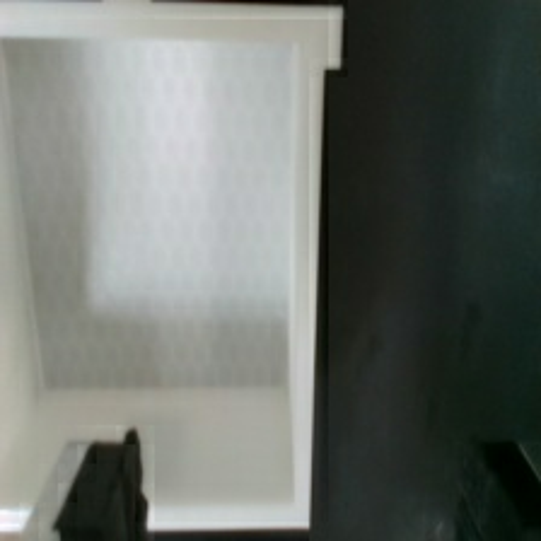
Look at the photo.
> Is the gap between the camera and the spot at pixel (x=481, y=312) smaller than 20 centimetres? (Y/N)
Y
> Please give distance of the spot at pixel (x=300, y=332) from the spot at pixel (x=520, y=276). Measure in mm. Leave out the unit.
98
